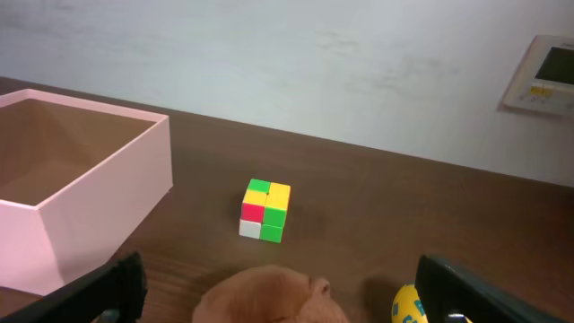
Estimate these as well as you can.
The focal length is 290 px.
### To get to the multicolour cube at (265, 200), does the brown plush animal need to travel up or down in the frame?
up

### The multicolour cube at (265, 200) is the target. Does the brown plush animal need to go farther from the camera or closer to it to reach it? Answer with one word.
farther

### So in this frame, is the gripper off to the left or the right of the brown plush animal?
right

### Judging by the picture, is the gripper right of the multicolour cube at (265, 200) or left of it?
right

